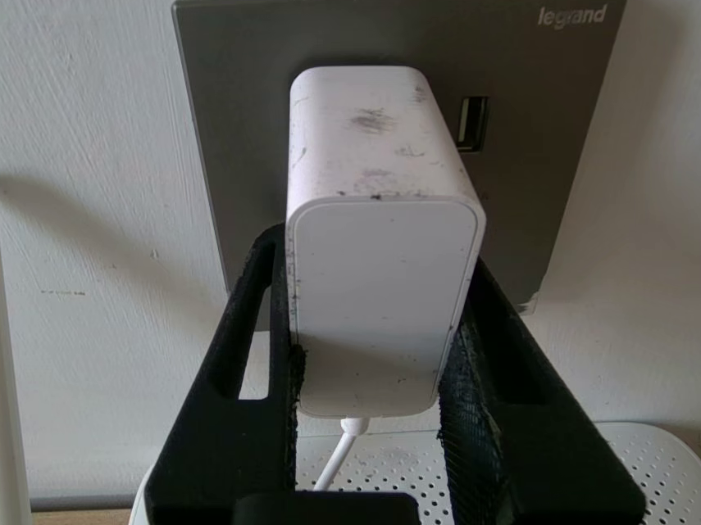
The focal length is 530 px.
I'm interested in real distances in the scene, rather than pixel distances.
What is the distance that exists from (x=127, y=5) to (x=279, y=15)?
1.43 inches

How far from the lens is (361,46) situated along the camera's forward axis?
0.336 feet

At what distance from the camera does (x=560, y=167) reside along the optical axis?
0.123 metres

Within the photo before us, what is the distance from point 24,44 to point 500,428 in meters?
0.123

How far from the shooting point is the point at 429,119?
0.306 ft

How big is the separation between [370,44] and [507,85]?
1.15 inches

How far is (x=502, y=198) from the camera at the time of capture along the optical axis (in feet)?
0.418

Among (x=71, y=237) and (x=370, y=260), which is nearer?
(x=370, y=260)

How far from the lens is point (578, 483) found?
0.224ft

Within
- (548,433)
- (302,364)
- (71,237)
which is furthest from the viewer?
(71,237)

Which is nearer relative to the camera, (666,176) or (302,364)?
(302,364)

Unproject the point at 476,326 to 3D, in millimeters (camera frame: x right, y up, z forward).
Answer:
(21, -11, 93)

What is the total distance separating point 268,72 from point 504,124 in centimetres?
5.1

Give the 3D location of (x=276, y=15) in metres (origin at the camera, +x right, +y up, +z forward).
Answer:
(-0.014, 0.046, 0.098)

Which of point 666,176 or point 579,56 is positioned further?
point 666,176

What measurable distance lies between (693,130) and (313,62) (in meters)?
0.099

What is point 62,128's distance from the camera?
0.126m

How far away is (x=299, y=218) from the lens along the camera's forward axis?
76 millimetres

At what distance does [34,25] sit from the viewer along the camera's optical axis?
110 millimetres

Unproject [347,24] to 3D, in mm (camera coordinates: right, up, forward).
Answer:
(-1, 45, 100)

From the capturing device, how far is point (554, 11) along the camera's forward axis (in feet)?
0.329

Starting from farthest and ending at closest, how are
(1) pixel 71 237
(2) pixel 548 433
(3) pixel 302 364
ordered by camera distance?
(1) pixel 71 237, (3) pixel 302 364, (2) pixel 548 433
